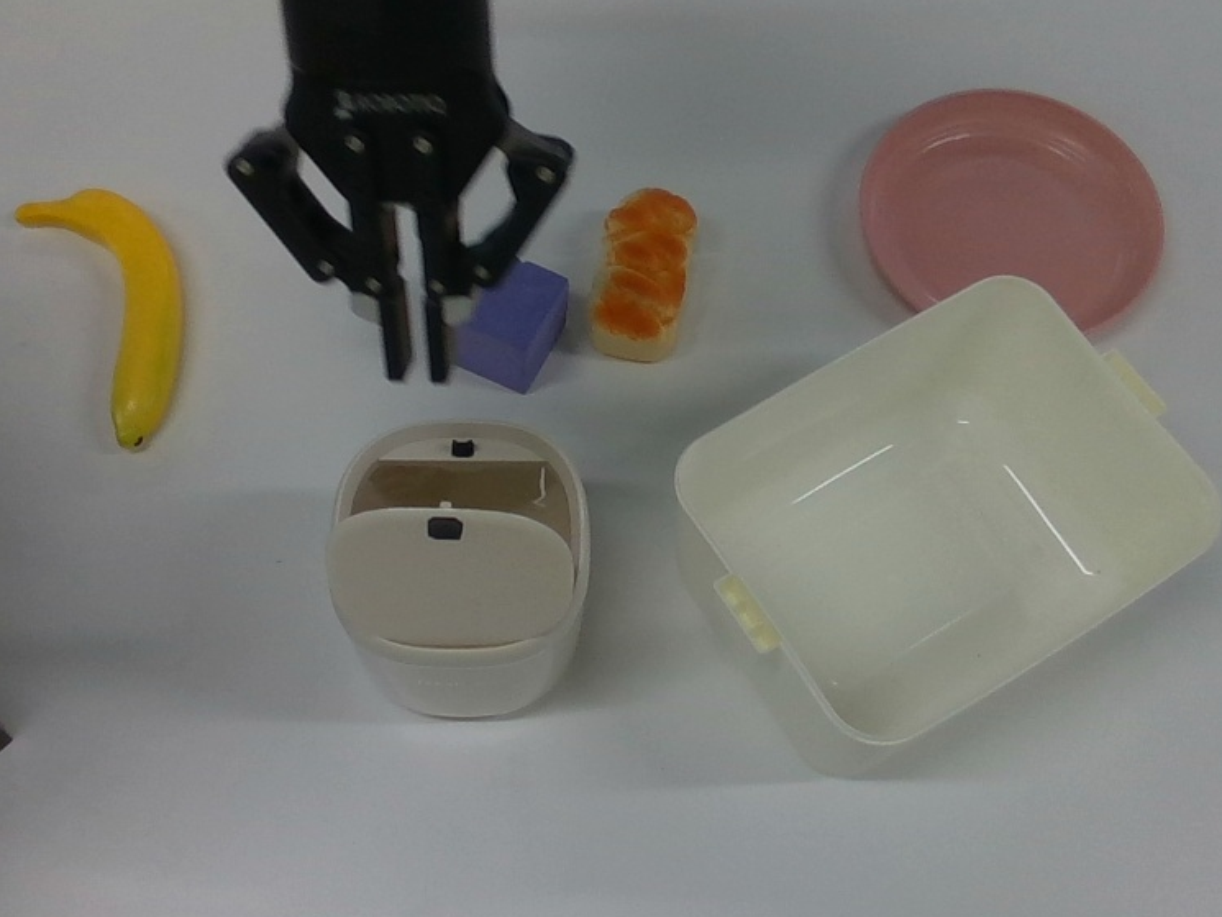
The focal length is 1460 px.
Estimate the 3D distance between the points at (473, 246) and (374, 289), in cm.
4.2
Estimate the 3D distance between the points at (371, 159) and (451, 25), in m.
0.064
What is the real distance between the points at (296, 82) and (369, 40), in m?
0.052
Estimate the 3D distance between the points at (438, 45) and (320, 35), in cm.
4.0
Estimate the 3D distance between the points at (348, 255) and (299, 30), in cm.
9.5
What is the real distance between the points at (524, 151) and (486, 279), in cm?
5.1
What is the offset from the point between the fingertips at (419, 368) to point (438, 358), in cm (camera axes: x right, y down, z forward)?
1.0, -0.3, -1.6
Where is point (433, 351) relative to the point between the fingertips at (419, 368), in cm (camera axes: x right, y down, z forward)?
0.8, -0.6, -1.7
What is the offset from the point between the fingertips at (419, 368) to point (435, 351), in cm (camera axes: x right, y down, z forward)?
0.8, -0.6, -1.7
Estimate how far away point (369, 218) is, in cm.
54.8
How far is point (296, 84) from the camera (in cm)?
53.4
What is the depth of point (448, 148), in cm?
53.6
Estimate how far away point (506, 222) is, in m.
0.547
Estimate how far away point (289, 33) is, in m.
0.510
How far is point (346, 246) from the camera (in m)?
0.574
